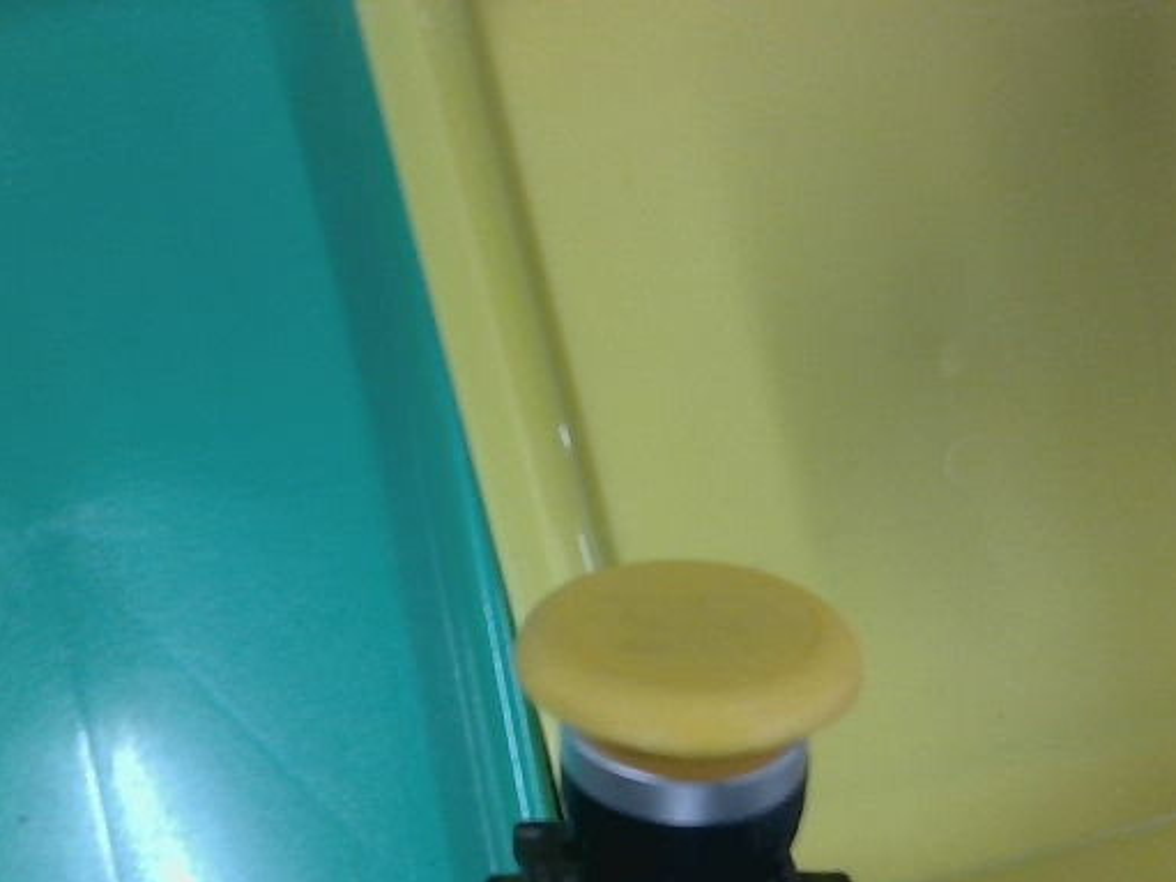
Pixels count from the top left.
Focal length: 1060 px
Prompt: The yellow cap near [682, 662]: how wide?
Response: 4.3 cm

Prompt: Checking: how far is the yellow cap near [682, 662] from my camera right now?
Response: 13.1 cm

